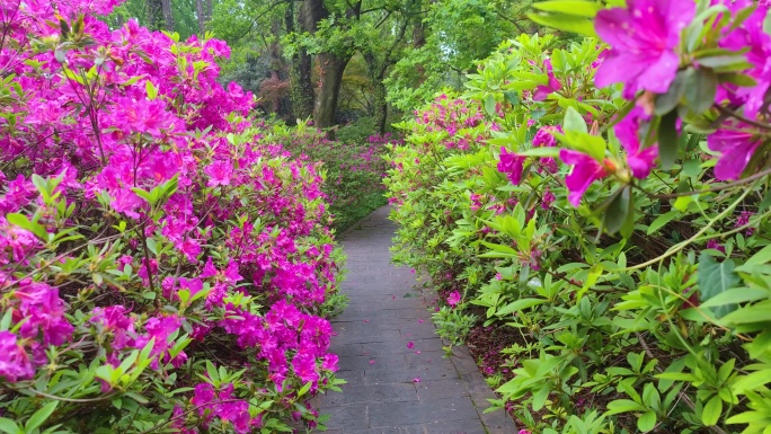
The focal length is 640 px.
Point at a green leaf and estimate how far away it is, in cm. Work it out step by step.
Location: (716, 280)
Edges: (710, 255), (723, 315)
Apparent span = sqrt((723 - 710)^2 + (315 - 255)^2) = 61 px
Real span: about 8.8 cm
Distance from the camera = focal length * real span / apparent span = 640 * 8.8 / 61 = 92.3 cm
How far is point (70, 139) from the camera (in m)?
1.507
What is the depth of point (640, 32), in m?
0.816
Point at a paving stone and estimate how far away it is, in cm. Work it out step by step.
Location: (422, 412)
Edges: (369, 415), (473, 408)
Apparent span = sqrt((473 - 369)^2 + (415 - 408)^2) = 104 px
Real span: about 34.6 cm
Distance from the camera = focal length * real span / apparent span = 640 * 34.6 / 104 = 212.9 cm
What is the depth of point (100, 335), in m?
1.122
